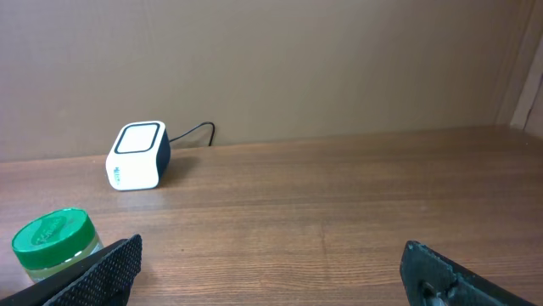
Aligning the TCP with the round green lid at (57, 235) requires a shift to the left.
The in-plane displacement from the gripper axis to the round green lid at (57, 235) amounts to 20.7cm left and 11.2cm down.
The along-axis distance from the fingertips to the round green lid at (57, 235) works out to 13.5cm.
